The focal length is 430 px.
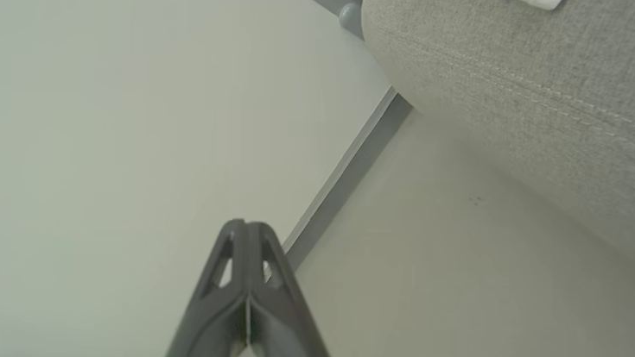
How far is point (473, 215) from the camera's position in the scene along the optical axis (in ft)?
2.076

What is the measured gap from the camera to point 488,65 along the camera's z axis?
0.277 meters

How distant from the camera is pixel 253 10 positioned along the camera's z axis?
2.137 ft

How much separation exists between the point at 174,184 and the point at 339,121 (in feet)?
1.027

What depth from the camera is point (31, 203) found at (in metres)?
0.661

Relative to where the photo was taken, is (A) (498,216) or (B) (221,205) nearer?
(A) (498,216)

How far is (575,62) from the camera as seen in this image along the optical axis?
0.222 m

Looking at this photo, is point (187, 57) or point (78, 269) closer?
point (187, 57)

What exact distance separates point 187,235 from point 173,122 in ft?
0.752

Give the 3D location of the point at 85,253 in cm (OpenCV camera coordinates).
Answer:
(-43.5, 14.2, 73.4)

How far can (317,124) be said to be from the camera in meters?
0.766

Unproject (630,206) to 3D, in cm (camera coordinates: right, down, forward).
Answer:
(14.3, 1.3, 22.2)

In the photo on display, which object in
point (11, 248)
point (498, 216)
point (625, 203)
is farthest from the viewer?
point (11, 248)

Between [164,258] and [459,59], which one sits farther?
[164,258]

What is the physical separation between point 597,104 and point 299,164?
596 millimetres

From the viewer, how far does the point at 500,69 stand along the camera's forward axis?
0.880 feet

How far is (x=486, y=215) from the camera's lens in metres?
0.616

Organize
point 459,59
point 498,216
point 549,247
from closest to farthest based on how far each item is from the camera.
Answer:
1. point 459,59
2. point 549,247
3. point 498,216

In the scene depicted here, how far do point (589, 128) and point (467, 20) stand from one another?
10.7 cm

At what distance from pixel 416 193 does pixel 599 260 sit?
27.9 centimetres

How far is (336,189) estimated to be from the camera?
2.833 ft

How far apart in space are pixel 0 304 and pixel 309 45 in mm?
764

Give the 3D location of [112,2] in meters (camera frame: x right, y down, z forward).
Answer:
(-0.294, -0.259, 0.579)
